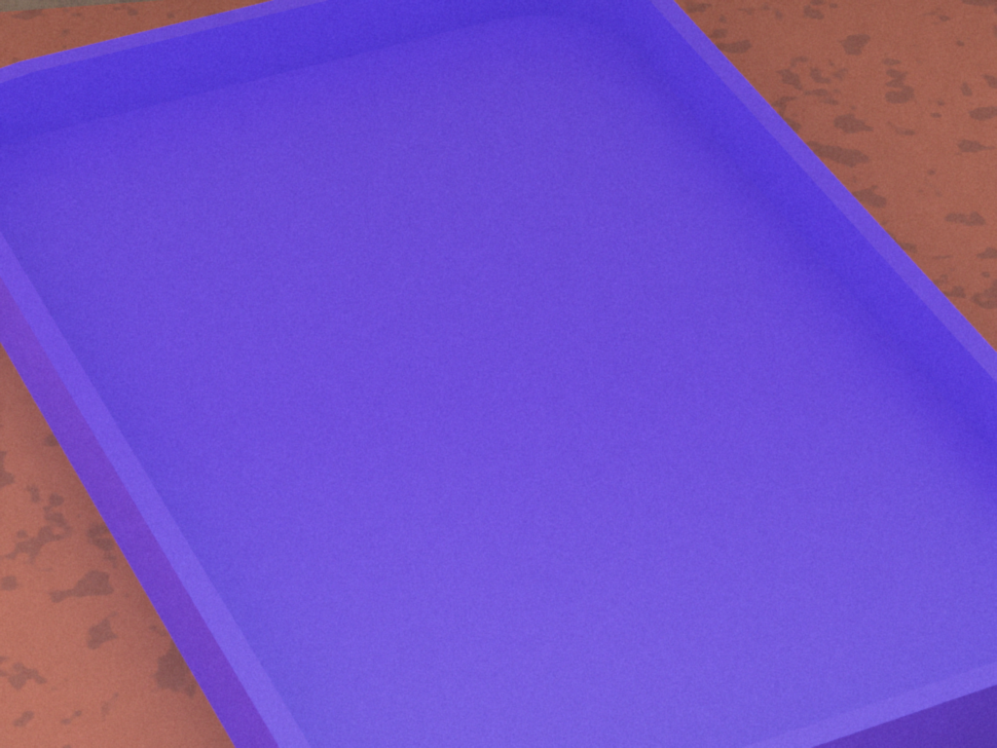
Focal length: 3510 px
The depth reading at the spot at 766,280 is 63 cm.
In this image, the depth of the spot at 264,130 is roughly 66 cm.
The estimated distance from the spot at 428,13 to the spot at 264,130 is 4 cm.
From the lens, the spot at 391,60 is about 68 cm away.
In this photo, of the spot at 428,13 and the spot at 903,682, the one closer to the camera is the spot at 903,682.
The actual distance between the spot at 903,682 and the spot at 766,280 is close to 10 cm.
